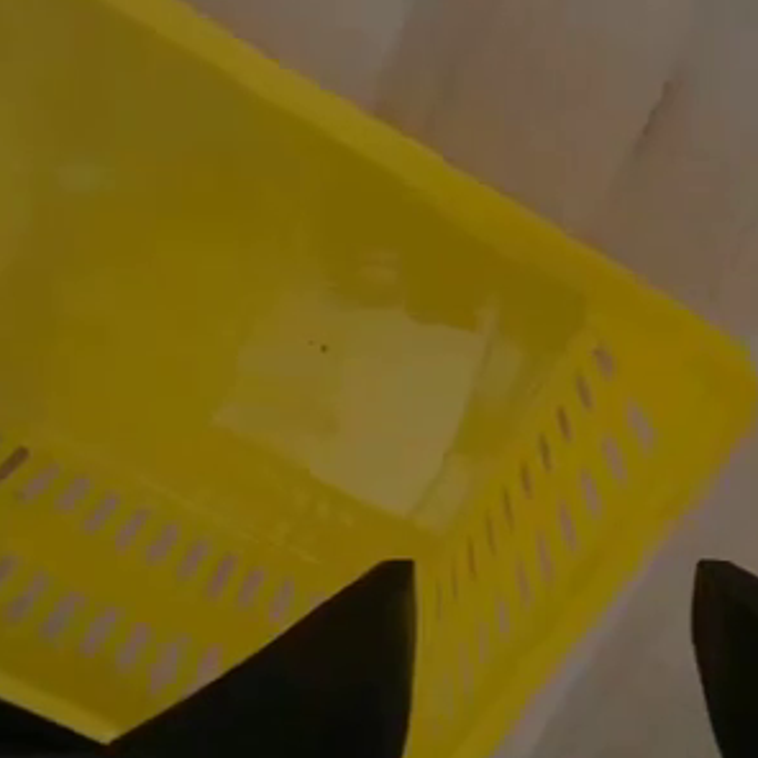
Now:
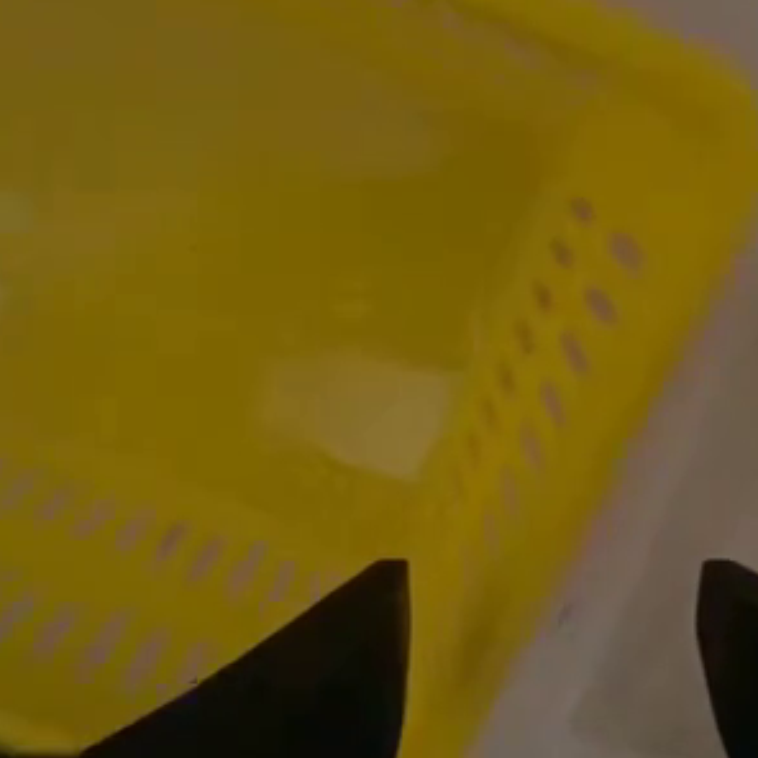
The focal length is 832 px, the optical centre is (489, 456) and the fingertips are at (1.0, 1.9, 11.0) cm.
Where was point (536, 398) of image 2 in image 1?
[551, 510]
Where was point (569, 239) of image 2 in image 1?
[591, 382]
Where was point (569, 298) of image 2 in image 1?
[587, 434]
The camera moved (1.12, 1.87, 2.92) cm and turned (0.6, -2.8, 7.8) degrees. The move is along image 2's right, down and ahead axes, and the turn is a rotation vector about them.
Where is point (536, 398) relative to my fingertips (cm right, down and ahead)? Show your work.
In image 1: (551, 510)
Lens distortion: small
Without the rotation = (551, 510) rotated by (-0.6, 2.8, -7.8) degrees = (599, 507)
Disparity in y = 507 - 398 = 109 px
Pixels from centre = 507 - 456 = 51 px
Depth = (focal length · move down - pixels from centre · move ahead) / disparity = (832 · 1.87 - 51 · 2.92) / 109 = (1555.84 - 148.92) / 109 = 1406.92 / 109 = 12.9 cm
Right of the camera = (x - centre x) · depth / focal length = (536 - 489) · 12.9 / 832 = 0.7 cm
Down from the camera = (y - centre y) · depth / focal length = (398 - 456) · 12.9 / 832 = -0.9 cm
Offset = (right, down, depth) - fingertips = (0.7, -0.9, 12.9) - (1.0, 1.9, 11.0) = (-0.3, -2.8, 1.9) cm
Would closing now pinch that exact spot? no
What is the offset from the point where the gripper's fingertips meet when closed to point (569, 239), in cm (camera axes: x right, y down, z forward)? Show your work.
In image 1: (591, 382)
Lens distortion: small
Without the rotation = (591, 382) rotated by (-0.6, 2.8, -7.8) degrees = (622, 374)
Disparity in y = 374 - 239 = 135 px
Pixels from centre = 374 - 456 = -82 px
Depth = (focal length · move down - pixels from centre · move ahead) / disparity = (832 · 1.87 - (-82) · 2.92) / 135 = (1555.84 - (-239.44)) / 135 = 1795.28 / 135 = 13.3 cm
Right of the camera = (x - centre x) · depth / focal length = (569 - 489) · 13.3 / 832 = 1.3 cm
Down from the camera = (y - centre y) · depth / focal length = (239 - 456) · 13.3 / 832 = -3.5 cm
Offset = (right, down, depth) - fingertips = (1.3, -3.5, 13.3) - (1.0, 1.9, 11.0) = (0.3, -5.4, 2.3) cm
Would closing now pinch that exact spot? no
